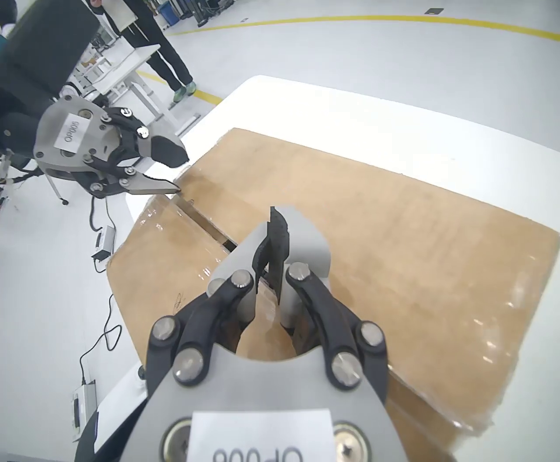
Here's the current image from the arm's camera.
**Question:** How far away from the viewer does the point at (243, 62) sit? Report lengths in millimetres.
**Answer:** 2272 mm

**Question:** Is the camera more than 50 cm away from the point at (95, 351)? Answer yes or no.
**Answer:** yes

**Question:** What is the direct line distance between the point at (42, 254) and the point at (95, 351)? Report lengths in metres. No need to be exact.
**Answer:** 1.46 m

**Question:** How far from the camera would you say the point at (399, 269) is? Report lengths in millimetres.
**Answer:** 122 mm

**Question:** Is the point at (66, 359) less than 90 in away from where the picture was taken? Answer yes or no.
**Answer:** yes

